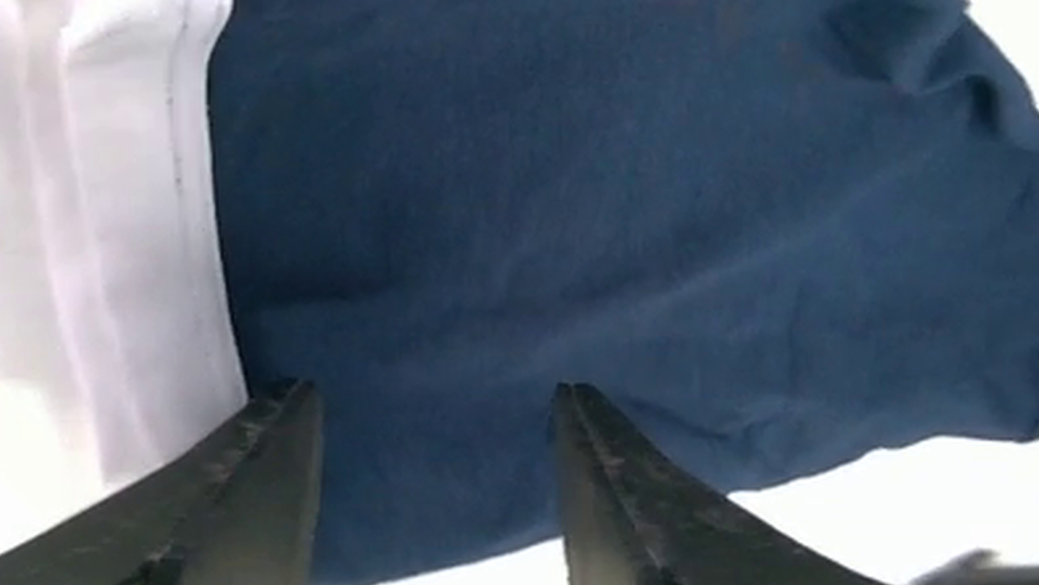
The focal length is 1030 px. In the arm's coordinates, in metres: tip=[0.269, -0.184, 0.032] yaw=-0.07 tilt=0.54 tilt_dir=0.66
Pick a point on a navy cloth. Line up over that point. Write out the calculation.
Navy cloth: pixel (625, 140)
Going straight down, the gripper lands at: (389, 335)
Error right in the picture ≈ 0.040 m
Error up in the picture ≈ 0.026 m
Picture right, in the arm's axes = (cos(yaw), sin(yaw)) = (cos(-0.07), sin(-0.07)) = (0.998, -0.070)
Picture up, in the arm's axes = (-sin(yaw), cos(yaw)) = (0.070, 0.998)
Move = error right * picture right + error up * picture up = 0.040 * (0.998, -0.070) + 0.026 * (0.070, 0.998) = (0.042, 0.023) m
Goal = tip + move = (0.269, -0.184) + (0.042, 0.023) = (0.311, -0.161) m
Distance to move = sqrt(0.042^2 + 0.023^2) = 0.048 m
Lined up before moving (within 0.02 m)? 0.048 >= 0.02, so no
